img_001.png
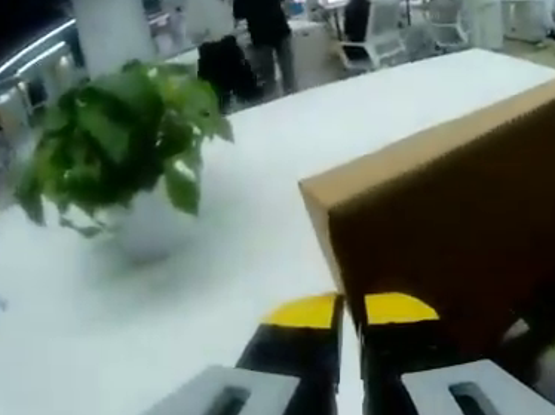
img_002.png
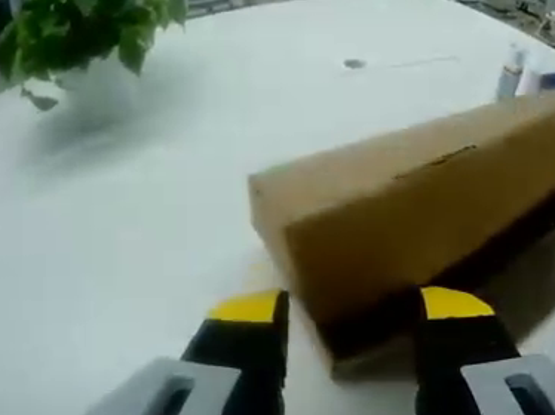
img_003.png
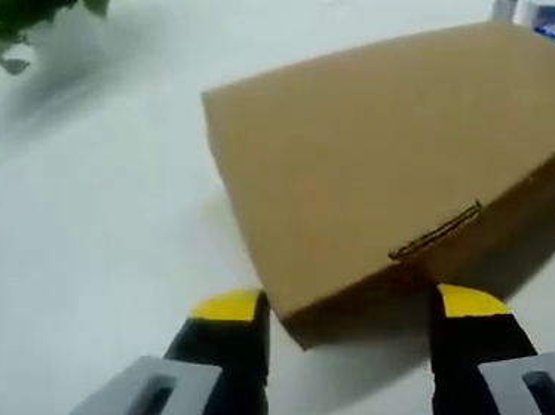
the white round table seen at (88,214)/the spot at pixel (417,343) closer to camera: spot at pixel (417,343)
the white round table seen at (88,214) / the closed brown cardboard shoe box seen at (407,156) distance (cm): 29
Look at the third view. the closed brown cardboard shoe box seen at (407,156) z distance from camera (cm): 12
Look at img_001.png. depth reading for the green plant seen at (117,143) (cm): 31
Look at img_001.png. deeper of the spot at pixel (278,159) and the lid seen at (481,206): spot at pixel (278,159)
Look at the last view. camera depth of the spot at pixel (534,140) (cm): 11
